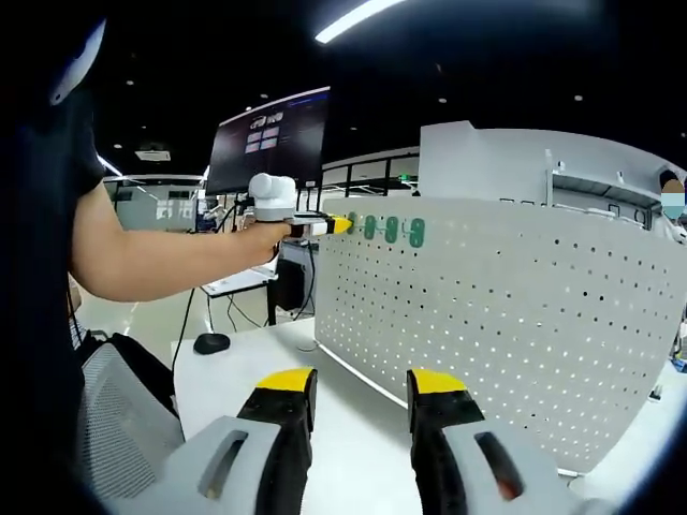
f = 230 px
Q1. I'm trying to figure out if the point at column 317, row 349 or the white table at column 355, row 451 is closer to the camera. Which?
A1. The nearer one is the white table at column 355, row 451.

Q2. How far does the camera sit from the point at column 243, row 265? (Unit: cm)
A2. The point at column 243, row 265 sits about 31.7 cm away.

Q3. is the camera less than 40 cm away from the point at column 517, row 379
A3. yes

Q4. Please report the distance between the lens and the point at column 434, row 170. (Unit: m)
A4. It's roughly 2.704 m from the lens.

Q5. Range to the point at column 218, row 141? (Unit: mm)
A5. 765 mm.

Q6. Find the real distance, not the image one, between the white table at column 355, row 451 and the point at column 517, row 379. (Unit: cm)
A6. They're about 25.4 cm apart.

